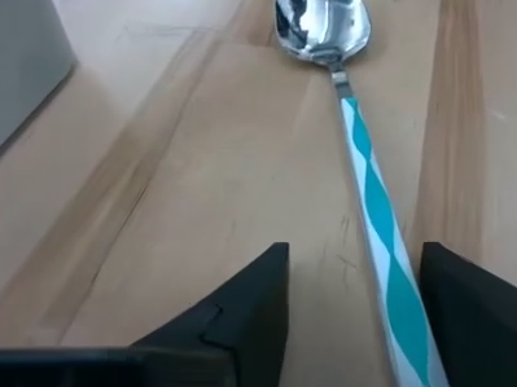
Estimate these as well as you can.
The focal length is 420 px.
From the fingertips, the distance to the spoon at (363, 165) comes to 31 millimetres.
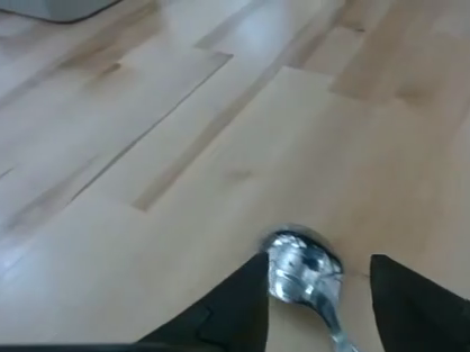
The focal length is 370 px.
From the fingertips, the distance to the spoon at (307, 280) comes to 41 millimetres.
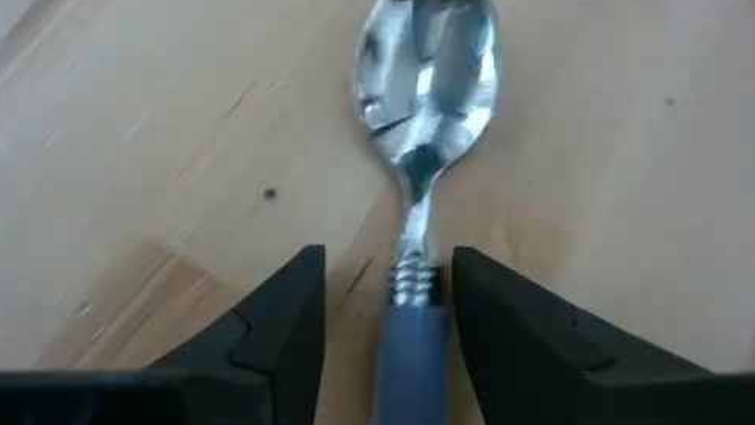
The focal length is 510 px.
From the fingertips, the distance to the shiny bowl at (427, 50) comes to 49 millimetres.
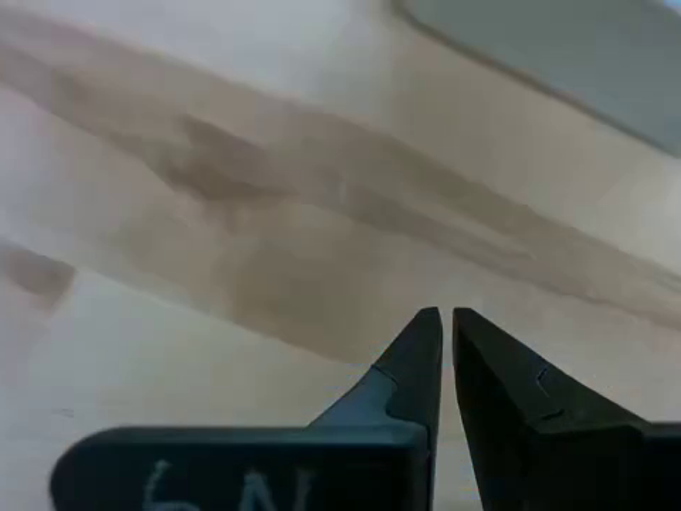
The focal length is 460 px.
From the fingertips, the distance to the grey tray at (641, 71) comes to 72 millimetres.
